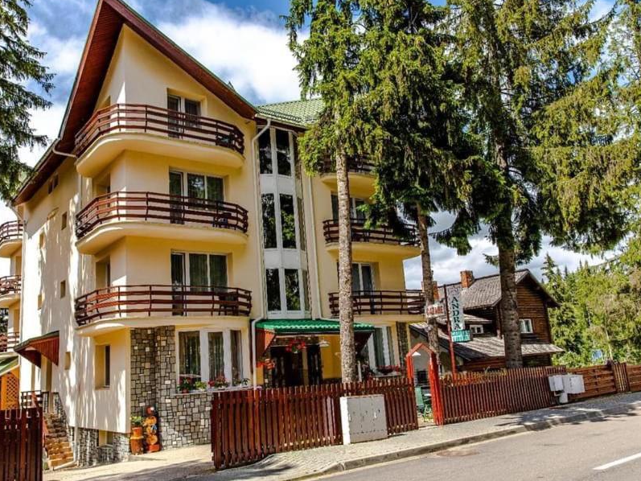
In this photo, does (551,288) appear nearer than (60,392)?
No

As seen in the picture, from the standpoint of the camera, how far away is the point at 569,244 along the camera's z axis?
819 inches

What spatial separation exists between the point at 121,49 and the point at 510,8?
15.2m

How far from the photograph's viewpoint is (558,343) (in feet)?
170

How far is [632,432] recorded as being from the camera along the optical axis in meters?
12.5

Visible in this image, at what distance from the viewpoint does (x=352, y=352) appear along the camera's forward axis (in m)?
14.6

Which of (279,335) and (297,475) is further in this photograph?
(279,335)

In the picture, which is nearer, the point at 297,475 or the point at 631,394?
the point at 297,475

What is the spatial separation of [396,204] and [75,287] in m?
13.1

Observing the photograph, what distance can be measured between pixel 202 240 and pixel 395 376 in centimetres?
972

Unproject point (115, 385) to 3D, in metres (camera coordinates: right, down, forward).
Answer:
(-6.72, 4.75, 16.99)

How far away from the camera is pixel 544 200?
20130mm

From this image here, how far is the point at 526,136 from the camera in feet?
68.2

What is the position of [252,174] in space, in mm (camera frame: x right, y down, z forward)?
(-2726, -2639, 20733)

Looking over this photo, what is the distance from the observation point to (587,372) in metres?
20.4

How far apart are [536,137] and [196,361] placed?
1547 cm

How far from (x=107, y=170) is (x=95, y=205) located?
214cm

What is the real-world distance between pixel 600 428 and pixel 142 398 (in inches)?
513

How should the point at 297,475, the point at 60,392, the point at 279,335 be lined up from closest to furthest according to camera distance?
the point at 297,475 → the point at 279,335 → the point at 60,392

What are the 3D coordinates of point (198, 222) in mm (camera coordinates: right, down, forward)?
(-4324, -640, 18372)

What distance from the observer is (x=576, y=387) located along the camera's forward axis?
18748 millimetres

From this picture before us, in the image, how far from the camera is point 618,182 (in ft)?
63.0

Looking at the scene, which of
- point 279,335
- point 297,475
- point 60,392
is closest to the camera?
point 297,475
